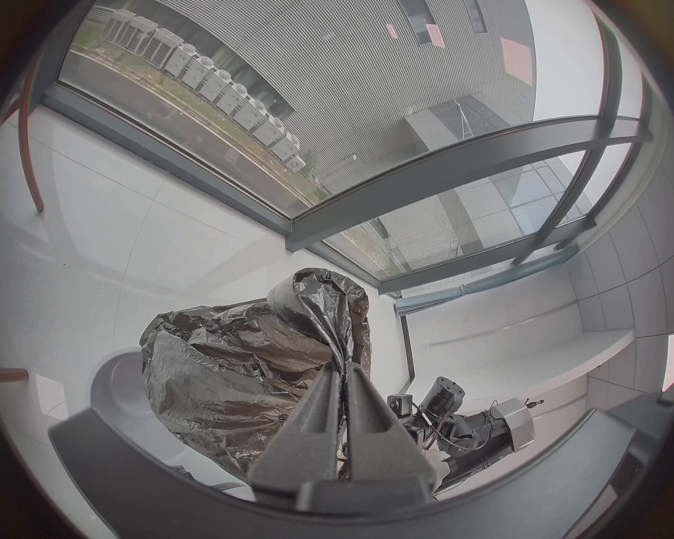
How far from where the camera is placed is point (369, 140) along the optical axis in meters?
0.548

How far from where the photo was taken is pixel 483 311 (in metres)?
2.182

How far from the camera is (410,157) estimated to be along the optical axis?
2.033ft

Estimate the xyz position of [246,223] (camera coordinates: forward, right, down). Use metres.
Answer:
(0.742, -0.404, -0.202)

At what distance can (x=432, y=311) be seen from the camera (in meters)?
2.577

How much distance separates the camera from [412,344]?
2637 millimetres

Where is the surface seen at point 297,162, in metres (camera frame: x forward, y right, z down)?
(0.614, -0.151, -0.394)

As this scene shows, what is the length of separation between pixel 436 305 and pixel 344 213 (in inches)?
89.27

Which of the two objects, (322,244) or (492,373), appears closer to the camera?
(322,244)

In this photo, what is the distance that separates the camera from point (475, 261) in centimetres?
146.2

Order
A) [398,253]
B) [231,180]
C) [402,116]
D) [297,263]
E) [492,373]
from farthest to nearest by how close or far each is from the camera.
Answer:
[492,373] > [398,253] > [297,263] > [231,180] > [402,116]

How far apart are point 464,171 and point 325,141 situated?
50.9 centimetres

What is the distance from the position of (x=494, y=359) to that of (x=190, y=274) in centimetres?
333.9

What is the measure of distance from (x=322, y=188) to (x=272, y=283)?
1.557ft

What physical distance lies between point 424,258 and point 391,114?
1.270 metres

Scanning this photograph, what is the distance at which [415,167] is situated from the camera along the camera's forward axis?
63.0 cm

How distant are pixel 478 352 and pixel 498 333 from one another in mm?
403

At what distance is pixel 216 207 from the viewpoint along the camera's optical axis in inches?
24.44

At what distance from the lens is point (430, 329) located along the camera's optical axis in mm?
2545

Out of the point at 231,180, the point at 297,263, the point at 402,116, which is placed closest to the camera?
the point at 402,116

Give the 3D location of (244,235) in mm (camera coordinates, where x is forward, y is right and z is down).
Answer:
(719, -397, -139)

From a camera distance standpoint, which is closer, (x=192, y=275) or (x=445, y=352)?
(x=192, y=275)

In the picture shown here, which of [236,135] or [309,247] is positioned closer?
[236,135]
